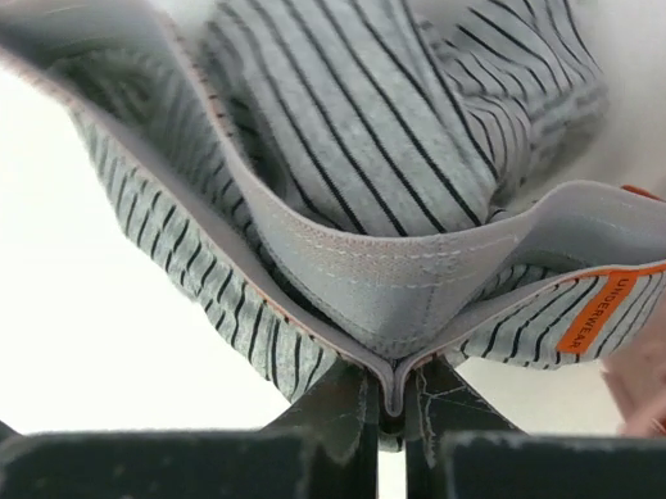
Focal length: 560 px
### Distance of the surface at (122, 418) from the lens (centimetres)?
27.2

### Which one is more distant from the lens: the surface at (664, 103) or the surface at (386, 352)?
surface at (664, 103)

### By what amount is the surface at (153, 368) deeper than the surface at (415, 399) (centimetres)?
17.3

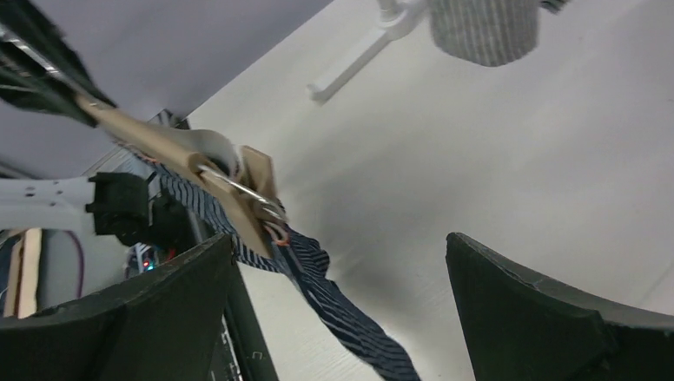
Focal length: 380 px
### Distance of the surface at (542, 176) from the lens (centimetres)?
42.2

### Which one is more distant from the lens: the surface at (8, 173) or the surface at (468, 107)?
surface at (8, 173)

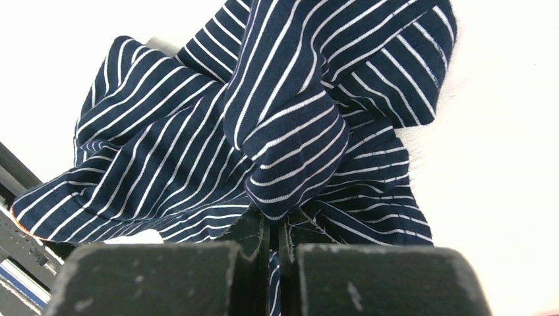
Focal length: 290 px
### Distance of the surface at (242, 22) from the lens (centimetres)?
11.8

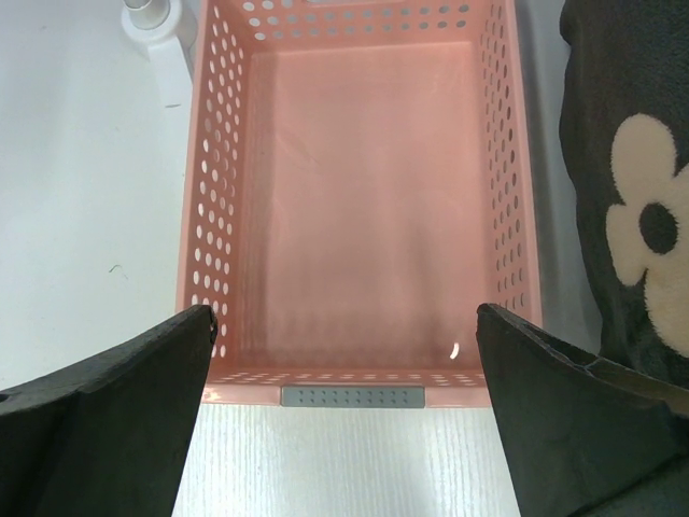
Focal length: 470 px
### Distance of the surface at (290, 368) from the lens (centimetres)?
34.1

